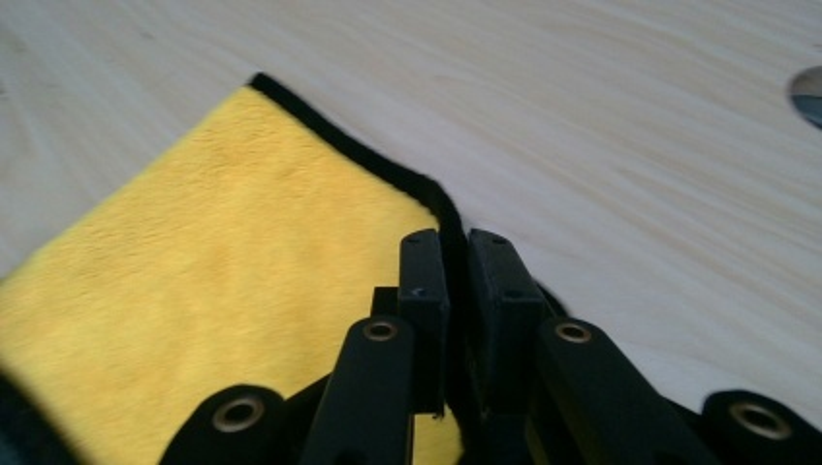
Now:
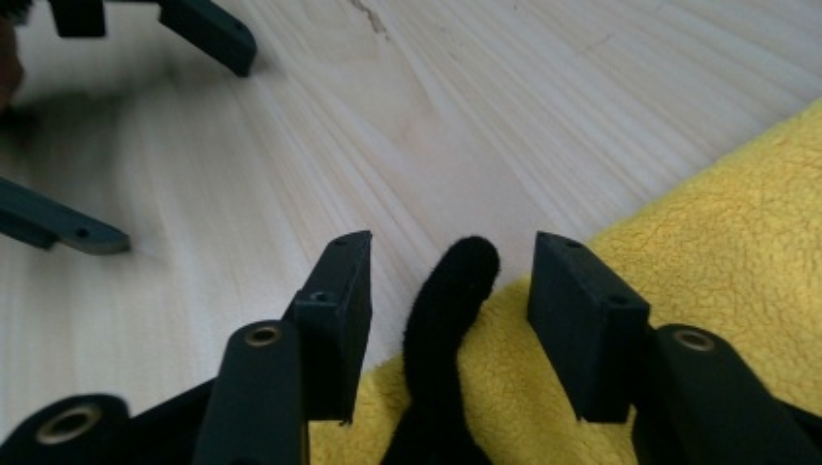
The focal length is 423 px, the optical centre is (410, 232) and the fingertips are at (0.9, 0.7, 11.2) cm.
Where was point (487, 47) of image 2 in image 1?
[83, 94]
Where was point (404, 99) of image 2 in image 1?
[8, 145]
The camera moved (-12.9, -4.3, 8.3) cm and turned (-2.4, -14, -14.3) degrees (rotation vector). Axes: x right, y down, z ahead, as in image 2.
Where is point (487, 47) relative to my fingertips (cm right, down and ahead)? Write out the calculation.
Same point in image 1: (83, 94)
Lens distortion: small
With the camera's turn undone = (83, 94) rotated by (2.4, 14, 14.3) degrees = (259, 37)
Parallax in x = 259 - 487 = -228 px
Pixels from centre = 259 - 410 = -151 px
Depth = (focal length * move right - pixels from centre * move ahead) / parallax = (423 * (-12.9) - (-151) * 8.3) / (-228) = (-5456.7 - (-1253.3)) / (-228) = -4203.4 / (-228) = 18.4 cm
Right of the camera = (x - centre x) * depth / focal length = (487 - 410) * 18.4 / 423 = 3.3 cm
Down from the camera = (y - centre y) * depth / focal length = (47 - 232) * 18.4 / 423 = -8.0 cm
From the fingertips = (right, down, depth) - fingertips = (3.3, -8.0, 18.4) - (0.9, 0.7, 11.2) = (2.4, -8.7, 7.2) cm
If I closed now, would that point be between the fingertips? no
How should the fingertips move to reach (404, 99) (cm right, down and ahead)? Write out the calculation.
Same point in image 1: (8, 145)
Lens distortion: small
With the camera's turn undone = (8, 145) rotated by (2.4, 14, 14.3) degrees = (195, 71)
Parallax in x = 195 - 404 = -209 px
Pixels from centre = 195 - 410 = -215 px
Depth = (focal length * move right - pixels from centre * move ahead) / parallax = (423 * (-12.9) - (-215) * 8.3) / (-209) = (-5456.7 - (-1784.5)) / (-209) = -3672.2 / (-209) = 17.6 cm
Right of the camera = (x - centre x) * depth / focal length = (404 - 410) * 17.6 / 423 = -0.2 cm
Down from the camera = (y - centre y) * depth / focal length = (99 - 232) * 17.6 / 423 = -5.5 cm
From the fingertips = (right, down, depth) - fingertips = (-0.2, -5.5, 17.6) - (0.9, 0.7, 11.2) = (-1.1, -6.2, 6.4) cm
If I closed now, would that point be between the fingertips? no
